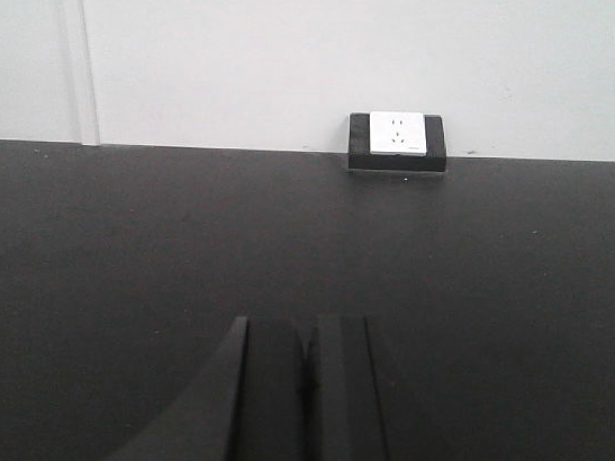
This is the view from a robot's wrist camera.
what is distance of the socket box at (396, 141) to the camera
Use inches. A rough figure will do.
33
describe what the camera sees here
a mostly empty black surface stretches back to a plain white wall. a white socket panel in a black housing sits at the far edge, right of the middle. the dark gripper fingers poke in from the bottom.
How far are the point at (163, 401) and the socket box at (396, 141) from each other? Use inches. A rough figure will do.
23
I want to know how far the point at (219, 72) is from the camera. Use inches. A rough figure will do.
33
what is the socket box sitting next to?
the white wall at the back
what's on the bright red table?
the table's black, not red
